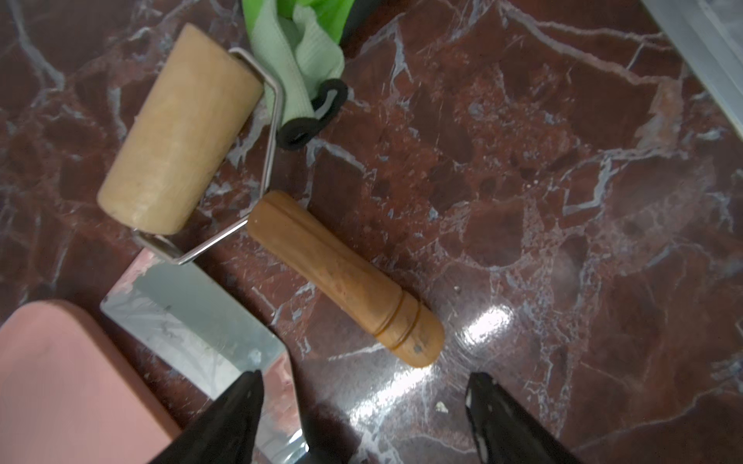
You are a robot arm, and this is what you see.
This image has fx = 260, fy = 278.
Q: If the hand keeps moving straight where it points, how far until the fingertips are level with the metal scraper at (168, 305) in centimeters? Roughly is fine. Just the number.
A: 6
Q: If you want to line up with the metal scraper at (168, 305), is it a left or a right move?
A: left
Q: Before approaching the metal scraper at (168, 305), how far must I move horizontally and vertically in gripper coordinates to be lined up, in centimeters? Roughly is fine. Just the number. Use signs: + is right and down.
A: [-12, +2]
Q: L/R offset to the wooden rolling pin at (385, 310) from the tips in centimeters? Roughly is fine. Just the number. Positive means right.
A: +1
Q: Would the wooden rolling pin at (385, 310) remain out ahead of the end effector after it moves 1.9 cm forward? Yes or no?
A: yes
